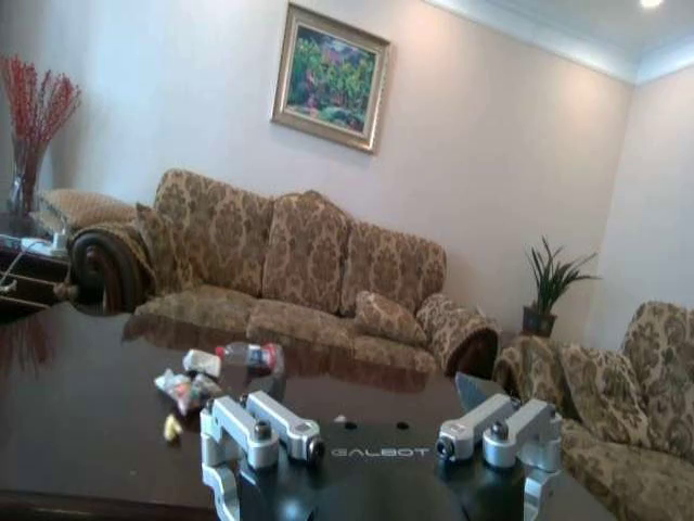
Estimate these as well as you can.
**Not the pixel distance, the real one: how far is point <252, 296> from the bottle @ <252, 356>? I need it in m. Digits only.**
1.30

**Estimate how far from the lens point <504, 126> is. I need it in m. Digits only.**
3.06

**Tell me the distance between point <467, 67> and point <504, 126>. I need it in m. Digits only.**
0.50

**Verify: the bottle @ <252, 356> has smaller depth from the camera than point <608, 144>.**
yes

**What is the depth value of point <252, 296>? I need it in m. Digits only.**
2.44

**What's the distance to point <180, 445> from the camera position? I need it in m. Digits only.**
0.79

